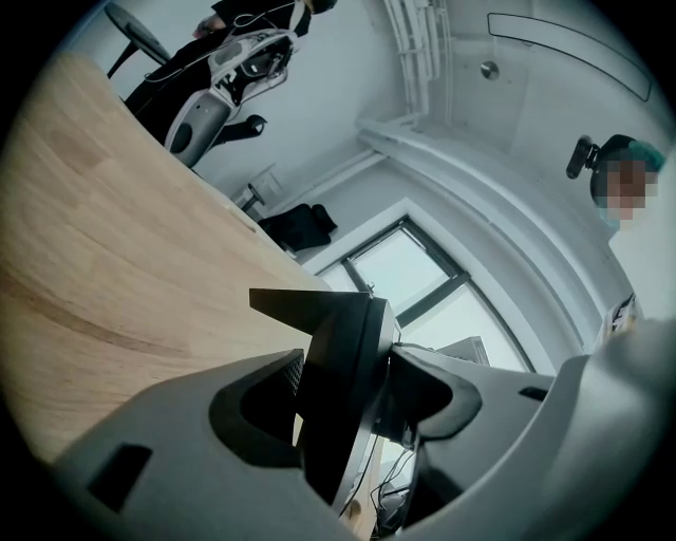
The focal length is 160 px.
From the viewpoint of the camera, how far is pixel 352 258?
1.770m

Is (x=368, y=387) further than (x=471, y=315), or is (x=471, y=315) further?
(x=471, y=315)

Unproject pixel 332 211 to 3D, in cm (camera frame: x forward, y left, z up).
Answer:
(176.1, 11.5, 67.4)

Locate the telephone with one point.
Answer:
(338, 371)

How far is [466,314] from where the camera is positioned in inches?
47.38

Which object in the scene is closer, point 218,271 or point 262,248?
point 218,271

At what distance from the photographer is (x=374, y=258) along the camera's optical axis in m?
1.717

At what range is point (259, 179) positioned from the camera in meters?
1.597

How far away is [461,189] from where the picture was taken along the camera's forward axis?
1.021 m

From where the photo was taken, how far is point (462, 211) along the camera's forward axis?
1.239 metres

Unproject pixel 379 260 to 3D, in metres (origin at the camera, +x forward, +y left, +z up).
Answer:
(1.684, -0.401, 0.111)

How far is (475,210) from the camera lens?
106.2 centimetres

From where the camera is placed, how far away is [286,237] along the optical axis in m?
1.379

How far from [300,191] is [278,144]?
2.004ft

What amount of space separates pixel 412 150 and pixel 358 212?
0.872m

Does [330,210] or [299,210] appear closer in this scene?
[299,210]

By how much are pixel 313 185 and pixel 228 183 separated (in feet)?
3.255

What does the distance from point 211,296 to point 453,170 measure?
1680 millimetres
